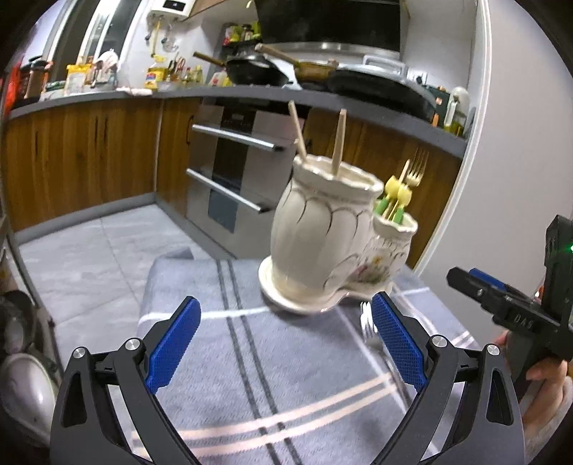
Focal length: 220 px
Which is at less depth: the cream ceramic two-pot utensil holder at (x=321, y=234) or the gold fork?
The cream ceramic two-pot utensil holder
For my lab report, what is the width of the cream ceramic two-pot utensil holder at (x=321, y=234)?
86 mm
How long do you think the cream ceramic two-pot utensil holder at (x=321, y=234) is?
156 mm
